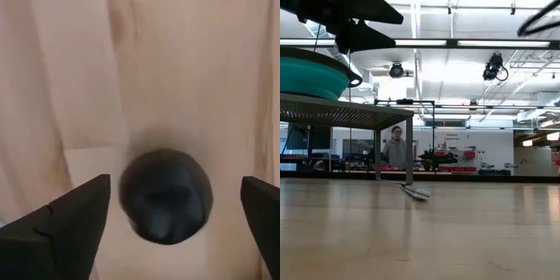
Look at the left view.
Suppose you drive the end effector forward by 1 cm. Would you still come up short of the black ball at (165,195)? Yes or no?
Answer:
yes
